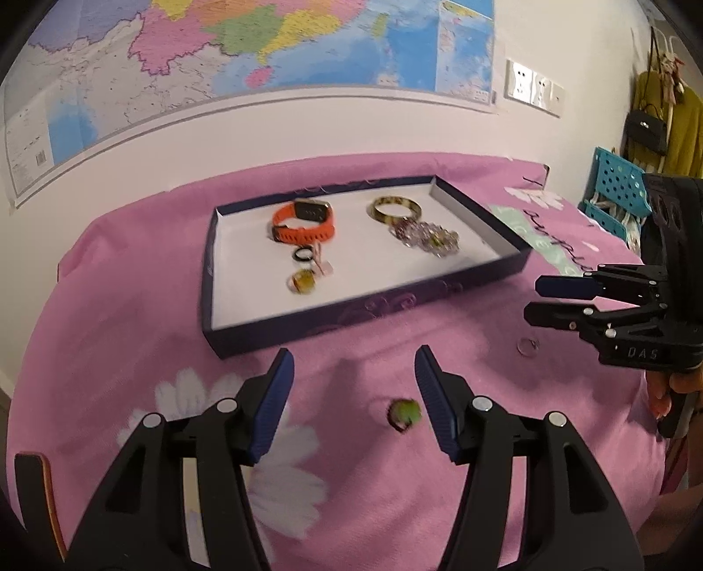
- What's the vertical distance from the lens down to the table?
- 6.2 in
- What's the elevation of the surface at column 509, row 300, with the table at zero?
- 0.0 in
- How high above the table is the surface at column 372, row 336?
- 0.0 in
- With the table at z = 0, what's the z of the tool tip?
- 1.7 in
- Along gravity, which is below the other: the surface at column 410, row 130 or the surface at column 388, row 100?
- the surface at column 410, row 130
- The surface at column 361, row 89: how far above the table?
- 5.8 in
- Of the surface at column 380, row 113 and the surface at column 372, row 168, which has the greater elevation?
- the surface at column 380, row 113
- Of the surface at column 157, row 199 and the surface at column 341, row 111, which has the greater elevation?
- the surface at column 341, row 111
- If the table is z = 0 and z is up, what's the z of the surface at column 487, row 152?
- 1.8 in
